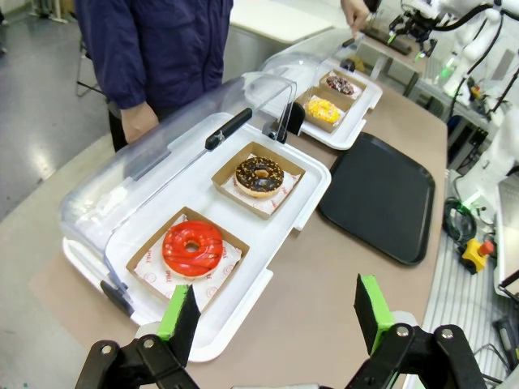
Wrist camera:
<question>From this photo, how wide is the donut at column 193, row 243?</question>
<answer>For the donut at column 193, row 243, the width is 0.091 m.</answer>
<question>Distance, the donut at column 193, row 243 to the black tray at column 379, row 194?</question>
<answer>The Euclidean distance from the donut at column 193, row 243 to the black tray at column 379, row 194 measures 0.429 m.</answer>
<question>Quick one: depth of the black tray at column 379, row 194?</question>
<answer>The camera is separated from the black tray at column 379, row 194 by 0.635 m.</answer>
